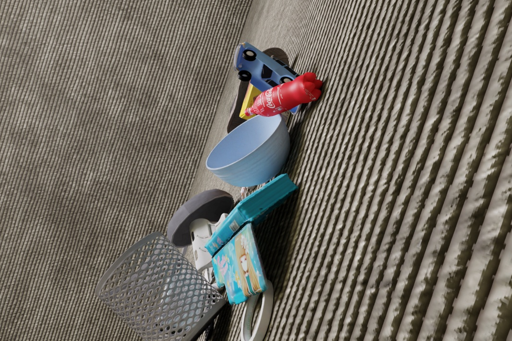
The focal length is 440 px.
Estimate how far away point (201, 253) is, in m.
0.877
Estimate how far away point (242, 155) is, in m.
0.686
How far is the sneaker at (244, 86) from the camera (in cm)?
98.2
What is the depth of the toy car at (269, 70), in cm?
73.6
